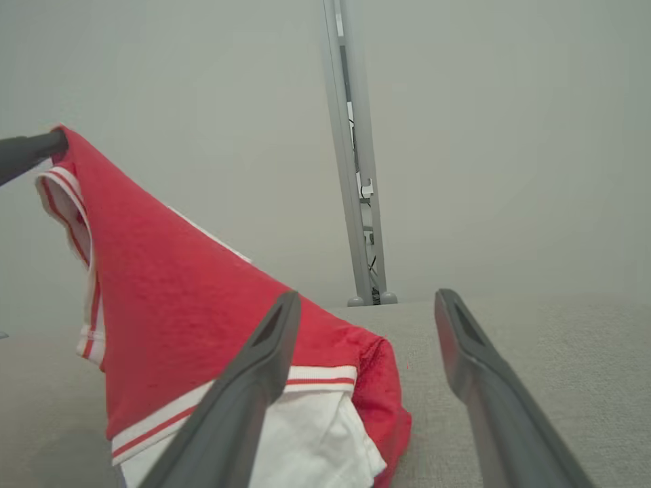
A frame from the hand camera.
**Between the point at <469, 265> and the point at <318, 384>, which is at greater depth? Tell me briefly.**
Probably the point at <469, 265>.

**Which is nearer to the camera, would you say: the point at <100, 274> or the point at <588, 270>? Tell me briefly.**
The point at <100, 274>, it seems.

**Quick check: how far is the point at <100, 274> from the point at <318, 384>? No need to be exact. Tell me briefly.**
approx 6 inches

**Give me the range from the camera to the point at <363, 350>. No need to be exact. Tell me briefly.**
Approximately 8 inches.

**Range to the point at <174, 268>? No need to be exact. Tell me briefly.**
8 inches, roughly.

**how far is it the point at <202, 425> to the point at <174, 268>
No need to be exact. Tell me briefly.**
approx 6 inches

**the camera and the point at <202, 425> more than 3 inches apart? Write 1 for yes and 0 for no.**
0

**Kindly provide the distance between the point at <469, 265> and the point at <363, 350>. No need to be exact. Tell me briefly.**
About 22 inches, straight-line.

